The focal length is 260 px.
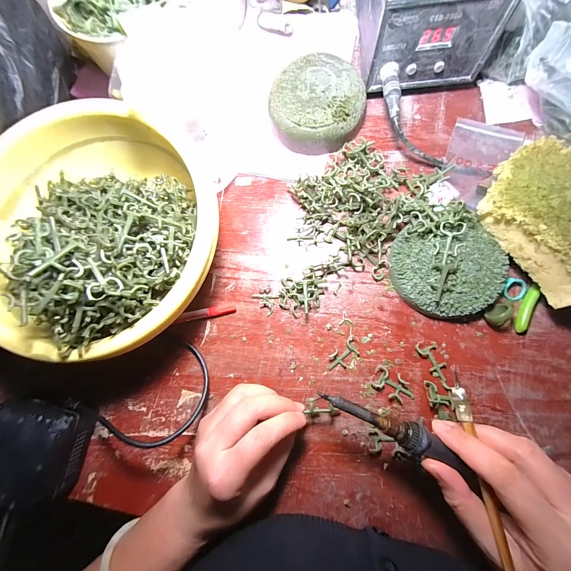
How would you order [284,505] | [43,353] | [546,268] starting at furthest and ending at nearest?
[284,505], [546,268], [43,353]

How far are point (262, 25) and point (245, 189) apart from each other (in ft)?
0.699

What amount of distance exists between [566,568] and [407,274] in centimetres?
20.4

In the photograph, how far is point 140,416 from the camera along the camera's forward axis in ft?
0.923

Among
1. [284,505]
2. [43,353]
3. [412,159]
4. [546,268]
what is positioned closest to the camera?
[43,353]

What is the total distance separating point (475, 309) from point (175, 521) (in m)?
0.323

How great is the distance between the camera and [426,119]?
0.302 metres

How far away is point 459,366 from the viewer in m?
0.261

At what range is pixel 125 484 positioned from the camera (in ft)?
0.893

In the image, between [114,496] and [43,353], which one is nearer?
[43,353]

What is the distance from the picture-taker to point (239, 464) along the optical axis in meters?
0.189

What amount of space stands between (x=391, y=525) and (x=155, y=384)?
0.883 feet

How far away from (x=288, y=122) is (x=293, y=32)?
15.1 centimetres

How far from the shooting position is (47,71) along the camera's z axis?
0.276 meters

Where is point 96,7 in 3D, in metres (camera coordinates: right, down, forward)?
(-0.152, -0.223, 0.212)

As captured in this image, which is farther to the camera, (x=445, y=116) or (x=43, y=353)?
(x=445, y=116)

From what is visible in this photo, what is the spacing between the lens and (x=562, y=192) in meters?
0.226

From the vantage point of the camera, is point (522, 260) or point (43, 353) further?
point (522, 260)

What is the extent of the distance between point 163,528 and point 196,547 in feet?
0.103

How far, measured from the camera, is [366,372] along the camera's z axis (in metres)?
0.268

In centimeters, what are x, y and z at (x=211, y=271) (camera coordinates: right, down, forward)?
(-8.3, -1.5, 29.7)

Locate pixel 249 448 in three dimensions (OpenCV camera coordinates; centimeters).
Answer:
(-2.6, 11.8, 19.2)

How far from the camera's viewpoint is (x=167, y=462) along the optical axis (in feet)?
0.889
